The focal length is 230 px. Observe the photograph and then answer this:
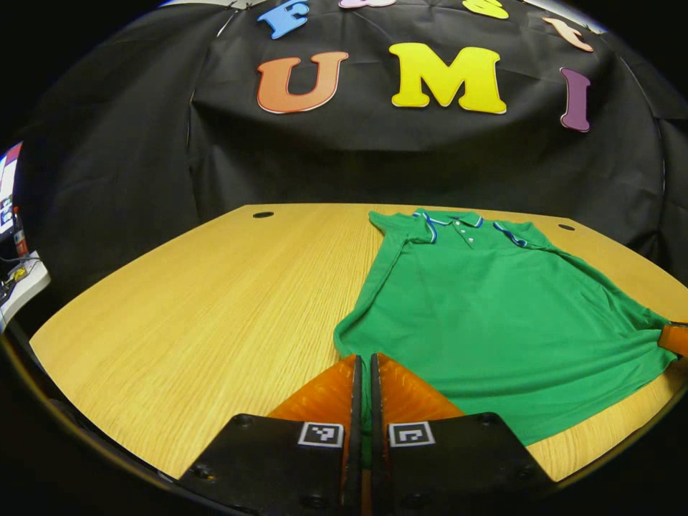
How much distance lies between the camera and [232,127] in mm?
562

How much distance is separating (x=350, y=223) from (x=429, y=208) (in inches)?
8.28

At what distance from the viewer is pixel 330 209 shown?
52.7cm

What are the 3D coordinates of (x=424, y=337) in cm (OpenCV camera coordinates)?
(6.2, 7.1, 16.2)

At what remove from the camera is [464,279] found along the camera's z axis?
22.6 cm

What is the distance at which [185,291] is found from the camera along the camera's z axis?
227mm

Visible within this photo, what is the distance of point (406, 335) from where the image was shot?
0.166 m

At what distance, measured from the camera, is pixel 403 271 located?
25.1 centimetres

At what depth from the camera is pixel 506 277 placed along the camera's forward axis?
219mm

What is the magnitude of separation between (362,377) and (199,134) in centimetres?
85.3

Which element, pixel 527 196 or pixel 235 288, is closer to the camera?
pixel 235 288

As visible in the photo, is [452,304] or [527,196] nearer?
[452,304]

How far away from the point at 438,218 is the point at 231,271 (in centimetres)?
36.6

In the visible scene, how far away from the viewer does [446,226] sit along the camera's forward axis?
1.229 ft

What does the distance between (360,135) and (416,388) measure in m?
0.647

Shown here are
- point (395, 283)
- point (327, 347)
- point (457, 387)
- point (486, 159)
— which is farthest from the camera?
point (486, 159)

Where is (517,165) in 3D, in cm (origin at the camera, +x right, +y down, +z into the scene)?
(49.9, -31.6, 48.1)
